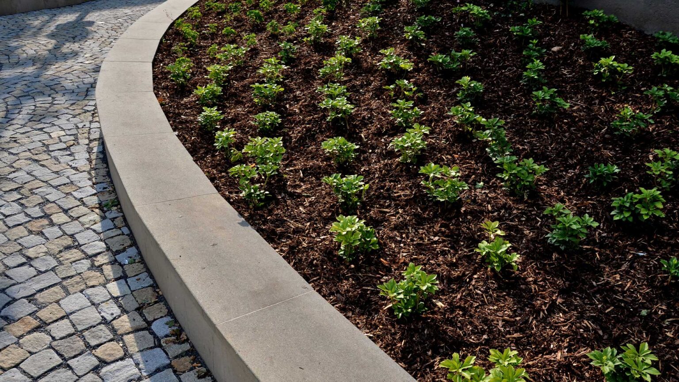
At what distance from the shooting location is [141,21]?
8500 millimetres

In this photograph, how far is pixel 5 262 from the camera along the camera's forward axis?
3797 mm

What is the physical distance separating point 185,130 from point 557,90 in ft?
12.4

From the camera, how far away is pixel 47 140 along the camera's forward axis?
5.50 metres

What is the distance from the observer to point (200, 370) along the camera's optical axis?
307cm

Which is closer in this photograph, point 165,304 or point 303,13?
point 165,304

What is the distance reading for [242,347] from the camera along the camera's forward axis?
2.63 meters

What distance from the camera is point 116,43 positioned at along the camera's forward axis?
739 centimetres

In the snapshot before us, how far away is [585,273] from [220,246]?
245 cm

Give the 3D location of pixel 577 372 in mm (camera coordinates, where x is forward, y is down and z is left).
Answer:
(2713, 1002, -1315)

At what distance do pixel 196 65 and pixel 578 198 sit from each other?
198 inches

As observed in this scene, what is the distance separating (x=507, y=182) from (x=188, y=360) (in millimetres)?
2650

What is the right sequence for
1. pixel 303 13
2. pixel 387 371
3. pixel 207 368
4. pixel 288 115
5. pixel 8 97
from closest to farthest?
1. pixel 387 371
2. pixel 207 368
3. pixel 288 115
4. pixel 8 97
5. pixel 303 13

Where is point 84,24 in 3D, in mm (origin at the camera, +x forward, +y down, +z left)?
(9609, -3263, 5006)

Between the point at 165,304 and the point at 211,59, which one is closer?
the point at 165,304

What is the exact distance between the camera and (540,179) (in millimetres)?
3941

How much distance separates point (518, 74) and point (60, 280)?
4600mm

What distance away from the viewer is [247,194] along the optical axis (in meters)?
3.95

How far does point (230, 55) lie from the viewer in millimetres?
6320

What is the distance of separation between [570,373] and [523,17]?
4745mm

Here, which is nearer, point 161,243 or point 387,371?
point 387,371

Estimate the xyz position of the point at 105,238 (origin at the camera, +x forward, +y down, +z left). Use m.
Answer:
(4.13, 0.40, 1.97)

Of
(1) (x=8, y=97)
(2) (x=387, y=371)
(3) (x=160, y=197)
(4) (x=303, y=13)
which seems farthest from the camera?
(4) (x=303, y=13)
